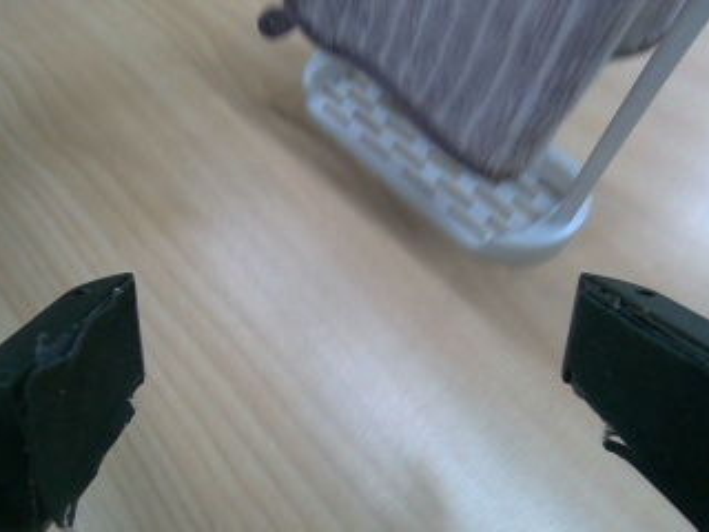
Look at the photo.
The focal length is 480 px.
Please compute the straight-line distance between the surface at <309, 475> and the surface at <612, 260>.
roughly 161 millimeters

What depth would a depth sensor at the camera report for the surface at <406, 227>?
roughly 232 millimeters

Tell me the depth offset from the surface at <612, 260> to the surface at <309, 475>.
roughly -49 millimeters

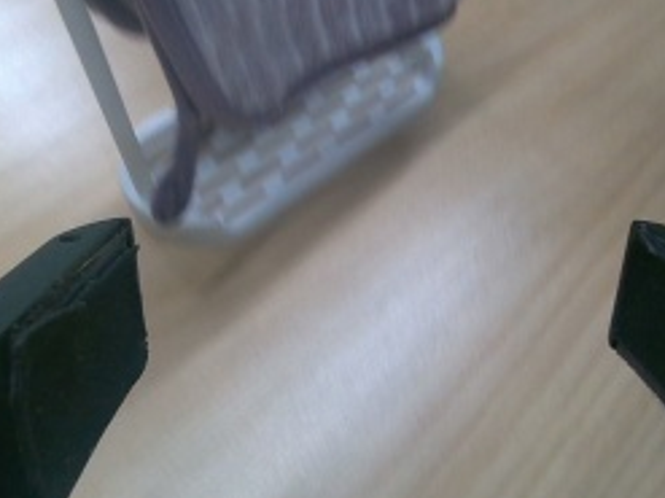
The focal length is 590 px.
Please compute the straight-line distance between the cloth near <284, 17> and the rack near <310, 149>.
roughly 78 millimeters

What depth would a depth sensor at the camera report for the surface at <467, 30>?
roughly 315 millimeters

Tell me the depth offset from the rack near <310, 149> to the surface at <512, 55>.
roughly 42 millimeters

